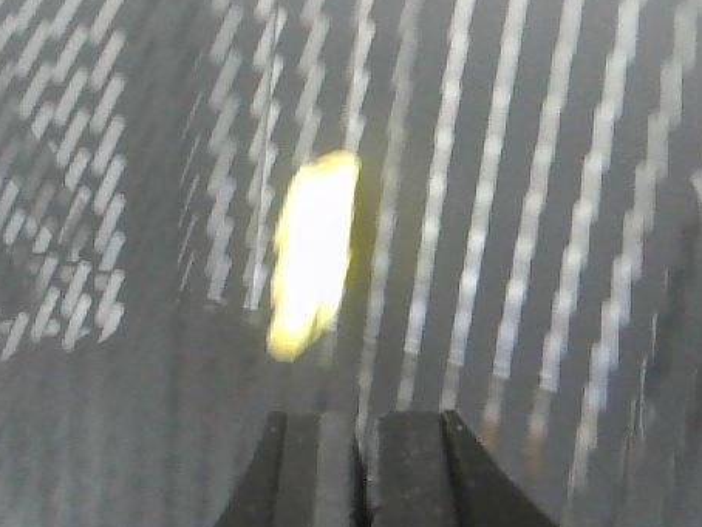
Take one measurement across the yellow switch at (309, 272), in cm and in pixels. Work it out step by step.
Physical size ~ 7.8 cm
Endpoints: (300, 353), (322, 157)
Size in the image = sqrt((322 - 300)**2 + (353 - 157)**2) = 197 px
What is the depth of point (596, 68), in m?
0.234
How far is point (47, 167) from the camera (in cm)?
31.5
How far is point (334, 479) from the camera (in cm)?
9.2
